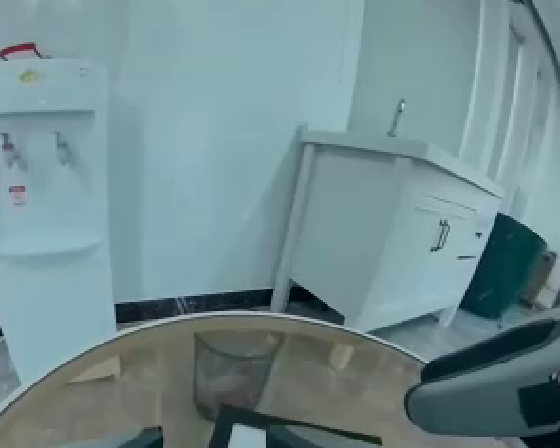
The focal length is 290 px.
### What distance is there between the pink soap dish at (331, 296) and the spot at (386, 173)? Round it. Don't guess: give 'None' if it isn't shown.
None

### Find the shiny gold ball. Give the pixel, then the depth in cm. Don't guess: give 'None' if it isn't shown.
None

